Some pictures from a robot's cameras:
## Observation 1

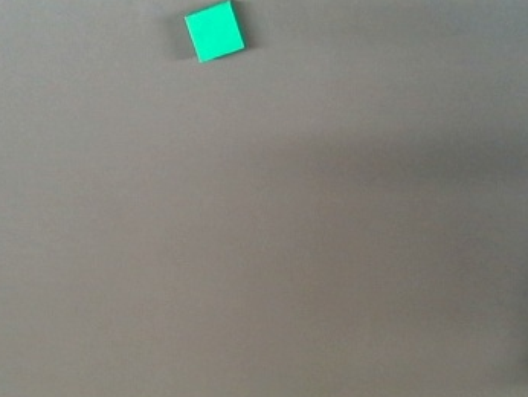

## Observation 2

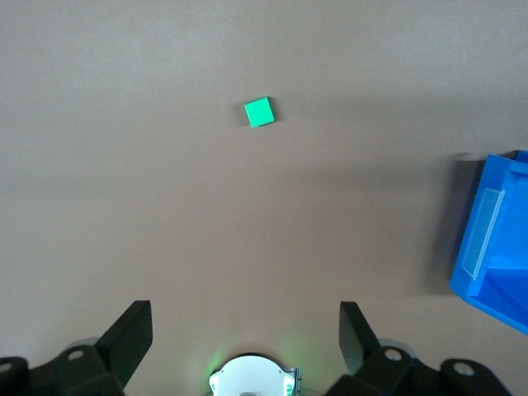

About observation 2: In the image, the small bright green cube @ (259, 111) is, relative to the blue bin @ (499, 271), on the left.
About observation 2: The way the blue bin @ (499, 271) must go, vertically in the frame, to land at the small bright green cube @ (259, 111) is up.
